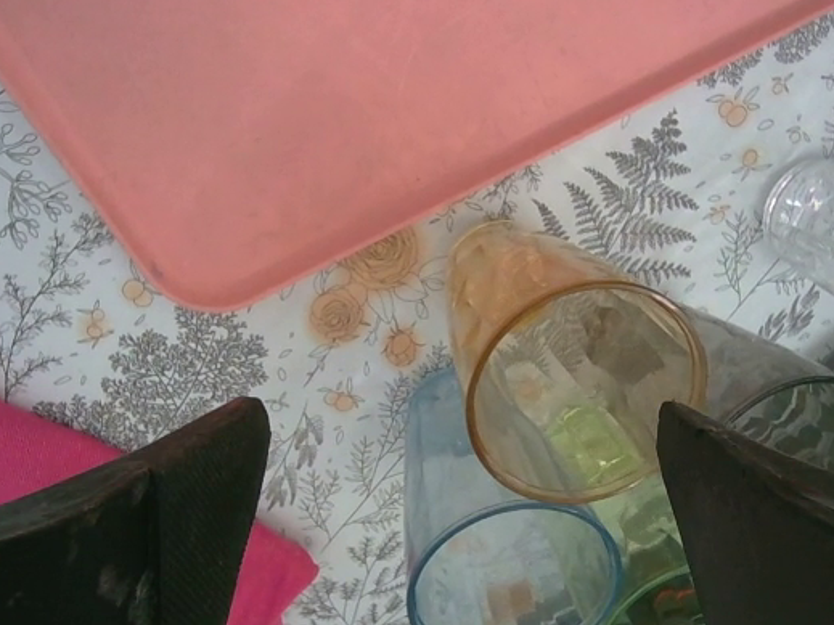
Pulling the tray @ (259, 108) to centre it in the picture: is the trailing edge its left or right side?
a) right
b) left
b
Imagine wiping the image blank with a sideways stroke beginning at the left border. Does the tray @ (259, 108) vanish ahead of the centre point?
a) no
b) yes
b
